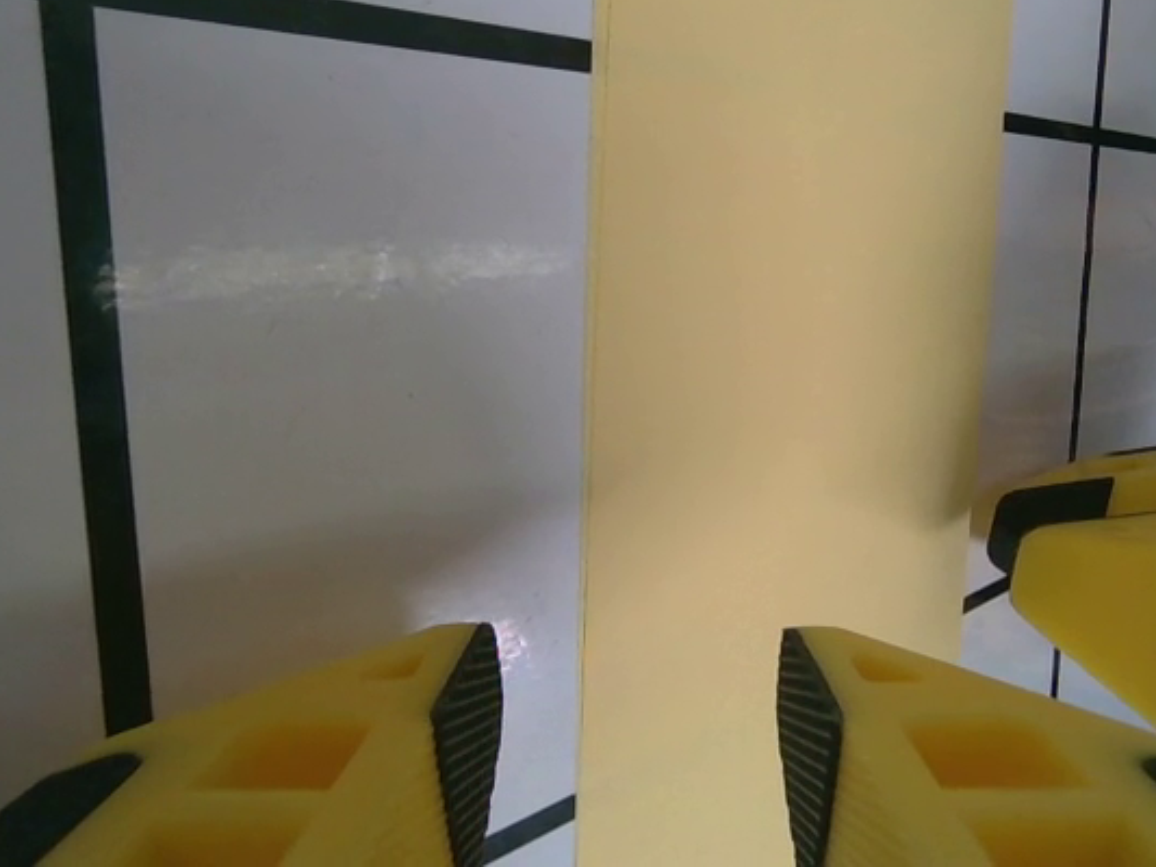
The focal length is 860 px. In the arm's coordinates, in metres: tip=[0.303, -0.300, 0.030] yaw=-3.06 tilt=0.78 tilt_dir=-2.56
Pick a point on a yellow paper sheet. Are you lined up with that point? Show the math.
Yellow paper sheet: at (801, 53)
Spot straight below the gripper: (531, 605)
Offset right in the image ≈ 0.047 m
Offset up in the image ≈ 0.074 m
Image right, in the arm's axes = (cos(yaw), sin(yaw)) = (cos(-3.06), sin(-3.06)) = (-0.997, -0.082)
Image up, in the arm's axes = (-sin(yaw), cos(yaw)) = (0.082, -0.997)
Move = offset right × image right + offset up × image up = 0.047 × (-0.997, -0.082) + 0.074 × (0.082, -0.997) = (-0.041, -0.078) m
Target = tip + move = (0.303, -0.300) + (-0.041, -0.078) = (0.262, -0.378) m
Distance to move = √((-0.041)² + (-0.078)²) = 0.088 m
Lined up (within 0.02 m)? 0.088 ≥ 0.02, so no
